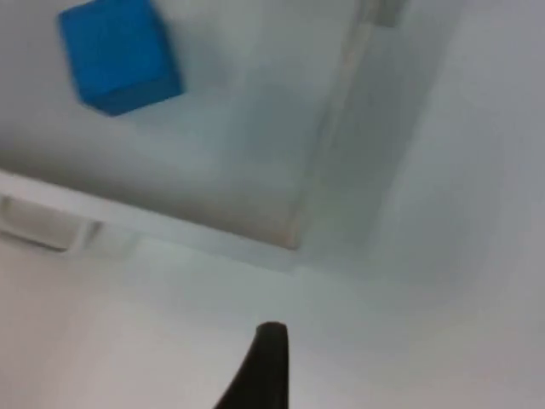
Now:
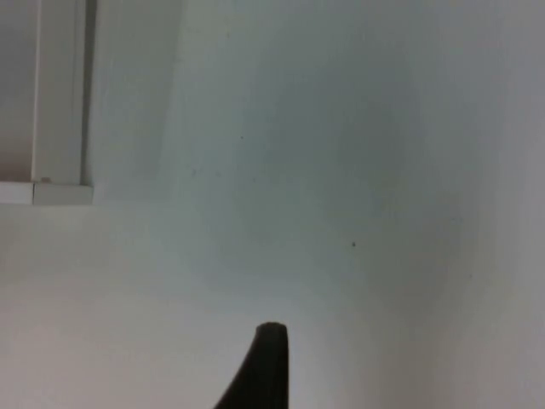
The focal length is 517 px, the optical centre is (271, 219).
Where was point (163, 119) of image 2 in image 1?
[390, 191]
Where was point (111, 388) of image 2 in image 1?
out of view
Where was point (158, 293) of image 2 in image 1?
[354, 370]
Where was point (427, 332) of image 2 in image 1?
out of view
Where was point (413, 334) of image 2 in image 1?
out of view
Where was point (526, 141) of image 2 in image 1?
out of view
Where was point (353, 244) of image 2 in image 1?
out of view
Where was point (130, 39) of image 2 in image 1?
[371, 103]
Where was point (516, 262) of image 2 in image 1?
out of view
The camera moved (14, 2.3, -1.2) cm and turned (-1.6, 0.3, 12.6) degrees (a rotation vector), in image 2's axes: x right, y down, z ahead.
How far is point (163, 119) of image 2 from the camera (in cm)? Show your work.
Match in image 1: (390, 191)
Lens distortion: small
With the camera's turn undone = (390, 191) rotated by (1.6, -0.3, -12.6) degrees = (377, 152)
Shift in x = 377 − 163 = 214 px
Pixels from centre = 377 − 271 = 106 px
Depth = (focal length × move right − pixels from centre × move ahead) / shift = (517 × 14 − 106 × (-1.2)) / 214 = (7238 − (-127.2)) / 214 = 7365.2 / 214 = 34.4 cm
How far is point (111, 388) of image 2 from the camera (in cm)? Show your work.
Match in image 1: out of view, so can't triangulate
Estimated depth ≈ 33.0 cm
